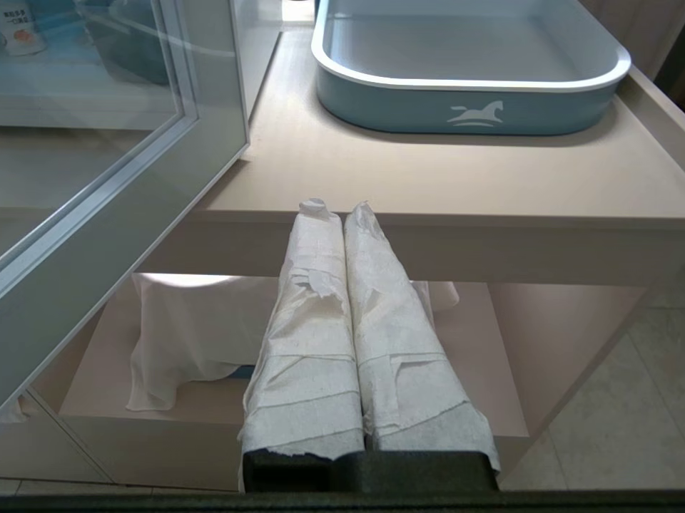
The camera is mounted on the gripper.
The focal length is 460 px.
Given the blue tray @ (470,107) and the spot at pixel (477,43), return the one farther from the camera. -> The spot at pixel (477,43) lies farther out.
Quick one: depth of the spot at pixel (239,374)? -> I'd say 0.824 meters.
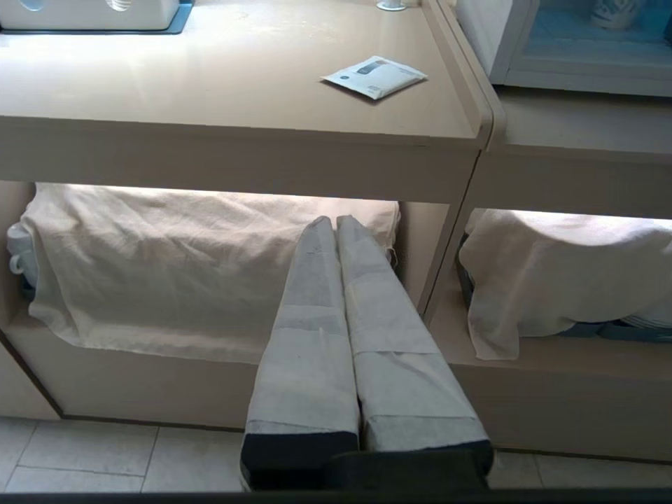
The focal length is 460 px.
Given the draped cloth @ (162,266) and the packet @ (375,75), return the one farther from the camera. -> The draped cloth lies farther out.
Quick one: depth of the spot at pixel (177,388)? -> I'd say 1.004 meters.
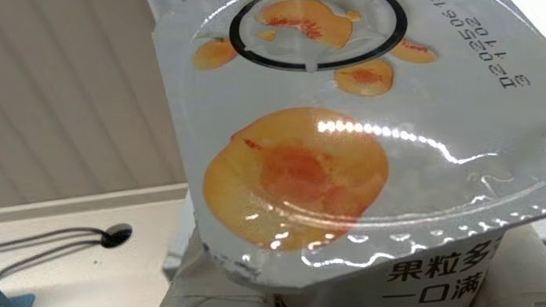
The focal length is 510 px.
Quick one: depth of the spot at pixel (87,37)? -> I'd say 0.788 meters.
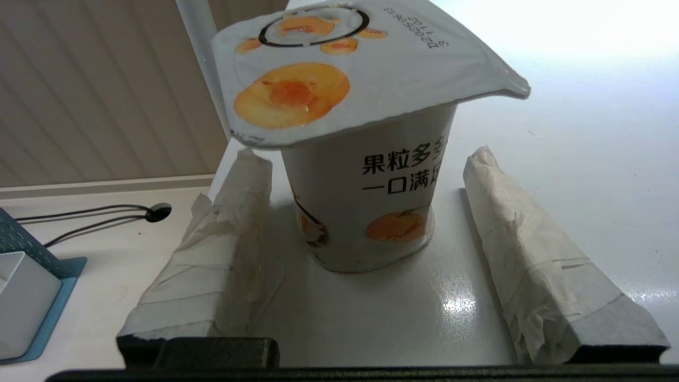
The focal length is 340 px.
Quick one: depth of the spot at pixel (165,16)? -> I'd say 0.557 meters.
